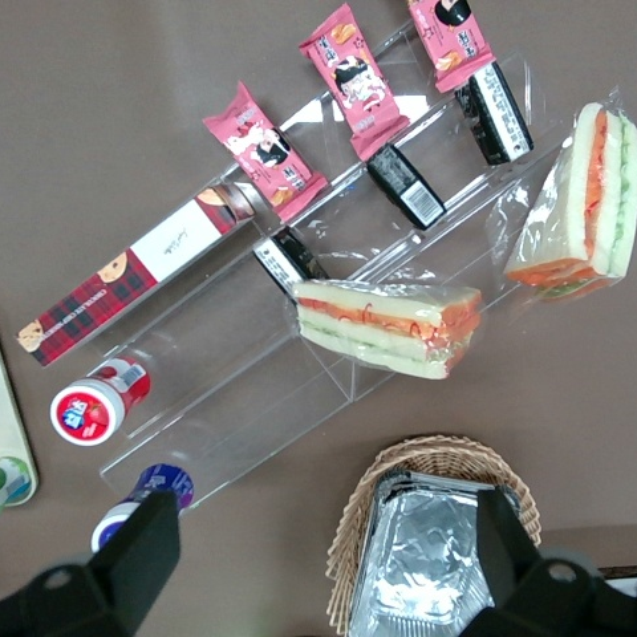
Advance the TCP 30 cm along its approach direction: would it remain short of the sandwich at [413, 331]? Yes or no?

no

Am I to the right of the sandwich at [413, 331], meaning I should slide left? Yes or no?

no

